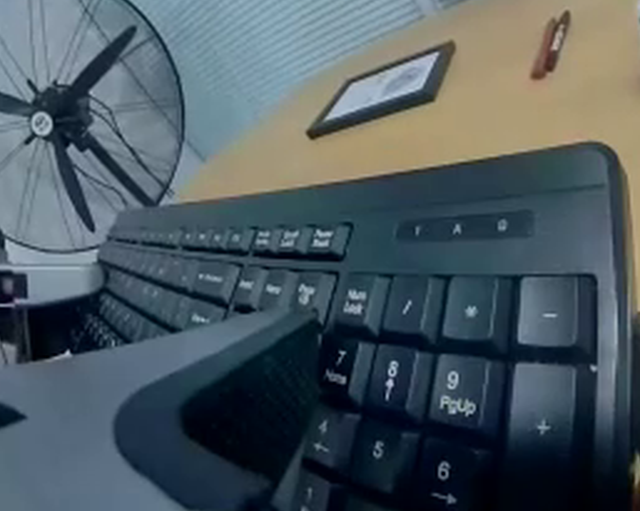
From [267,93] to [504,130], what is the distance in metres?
0.961

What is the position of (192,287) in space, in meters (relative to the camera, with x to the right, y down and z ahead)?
(-0.056, 0.015, 0.180)

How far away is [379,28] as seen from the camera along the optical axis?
2.579 feet

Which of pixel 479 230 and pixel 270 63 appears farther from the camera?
pixel 270 63

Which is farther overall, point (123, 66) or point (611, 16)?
point (123, 66)

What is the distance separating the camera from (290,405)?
11.8 cm

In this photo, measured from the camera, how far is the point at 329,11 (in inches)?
31.59

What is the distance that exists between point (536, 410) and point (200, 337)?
0.280ft

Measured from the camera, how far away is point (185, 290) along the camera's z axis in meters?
0.184

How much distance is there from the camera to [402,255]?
4.68 inches

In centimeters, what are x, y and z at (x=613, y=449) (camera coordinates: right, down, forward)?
(6.1, 5.1, 7.1)

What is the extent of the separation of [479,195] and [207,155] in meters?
1.466

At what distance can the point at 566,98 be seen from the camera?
0.798 ft

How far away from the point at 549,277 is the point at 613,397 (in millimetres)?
35

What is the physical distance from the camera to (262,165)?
1.874 ft

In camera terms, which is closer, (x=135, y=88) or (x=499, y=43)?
(x=499, y=43)

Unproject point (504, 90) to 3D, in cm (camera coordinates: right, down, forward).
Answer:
(17.3, -15.5, 30.8)

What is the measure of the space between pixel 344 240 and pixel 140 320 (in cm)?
12.6

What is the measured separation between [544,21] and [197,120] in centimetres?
122.0

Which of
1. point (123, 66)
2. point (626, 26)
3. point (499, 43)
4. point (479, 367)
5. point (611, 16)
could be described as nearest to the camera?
point (479, 367)

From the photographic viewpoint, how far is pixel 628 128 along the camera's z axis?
0.608 feet

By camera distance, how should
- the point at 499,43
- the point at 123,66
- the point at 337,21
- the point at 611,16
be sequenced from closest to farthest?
the point at 611,16 → the point at 499,43 → the point at 337,21 → the point at 123,66

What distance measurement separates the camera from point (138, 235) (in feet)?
0.801
